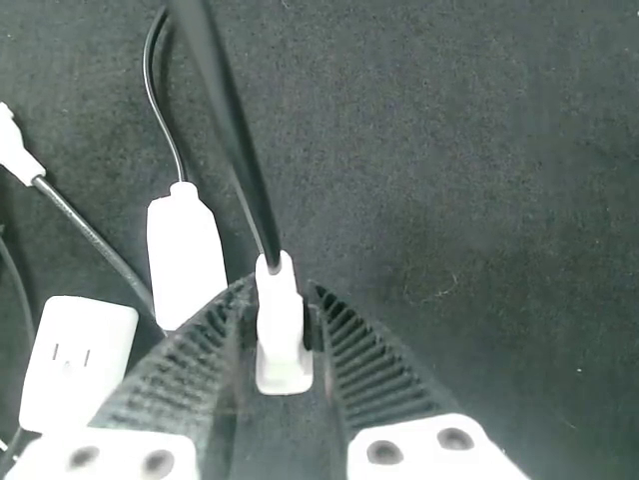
Depth check: is the two-prong plug at 279,340 in front of pixel 451,345 from the camera's point of view? Answer yes or no.

Yes.

In the actual world, pixel 86,156 is how far from the two-prong plug at 279,340? Use a full sentence.

A straight line from pixel 86,156 to the two-prong plug at 279,340 would be 133 mm long.

distance camera pixel 631,22
Use a full sentence.

Seen from the camera, pixel 631,22 lies at a depth of 191 mm.

Tell me how far it is between pixel 568,440 and pixel 631,22. Use a full sentence.

A straight line from pixel 568,440 to pixel 631,22 would be 172 mm long.

How far is pixel 573,234 from where the picture was taken? Use a full sentence.

Pixel 573,234 appears at a camera distance of 177 mm.

Find the distance between pixel 568,440 and the camera. Use a full sentence.

The distance between the lens and pixel 568,440 is 165 mm.

Based on this photo, what's the distance between pixel 451,345 and pixel 545,95? Use a full sentence.

The straight-line distance between pixel 451,345 and pixel 545,95 is 109 mm.

